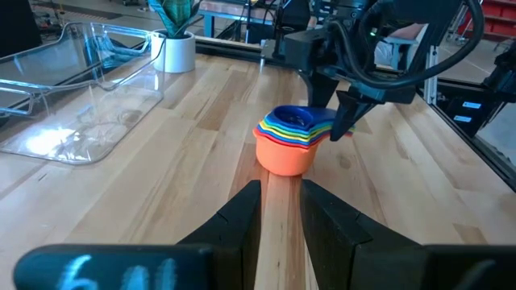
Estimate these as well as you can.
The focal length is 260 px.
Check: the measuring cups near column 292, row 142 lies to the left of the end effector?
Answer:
No
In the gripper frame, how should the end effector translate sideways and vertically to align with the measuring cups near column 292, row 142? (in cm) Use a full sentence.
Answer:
In the gripper frame, pointing the fingers straight at the measuring cups near column 292, row 142 calls for a shift of 2.7 centimeters right and 4.3 centimeters down.
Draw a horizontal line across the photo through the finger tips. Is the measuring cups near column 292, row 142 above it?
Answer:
Yes.
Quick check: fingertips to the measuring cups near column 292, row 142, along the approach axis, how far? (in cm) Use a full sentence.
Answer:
Only counting the approach direction, the measuring cups near column 292, row 142 is forward of the fingertip plane by 19.3 centimeters.
